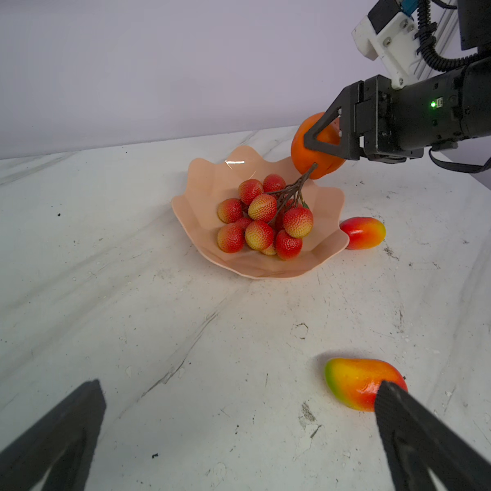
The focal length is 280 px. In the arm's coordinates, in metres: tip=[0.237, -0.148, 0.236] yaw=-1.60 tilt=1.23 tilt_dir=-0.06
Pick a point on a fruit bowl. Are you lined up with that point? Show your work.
Fruit bowl: at (214, 179)
Spot straight below the gripper: (214, 479)
Offset right in the image ≈ -0.024 m
Offset up in the image ≈ 0.351 m
Image right, in the arm's axes = (cos(yaw), sin(yaw)) = (cos(-1.60), sin(-1.60)) = (-0.029, -1.000)
Image up, in the arm's axes = (-sin(yaw), cos(yaw)) = (1.000, -0.029)
Move = offset right · image right + offset up · image up = -0.024 · (-0.029, -1.000) + 0.351 · (1.000, -0.029) = (0.352, 0.014) m
Goal = tip + move = (0.237, -0.148) + (0.352, 0.014) = (0.589, -0.134) m
Distance to move = √(0.352² + 0.014²) = 0.352 m
Lined up (within 0.02 m)? 0.352 ≥ 0.02, so no
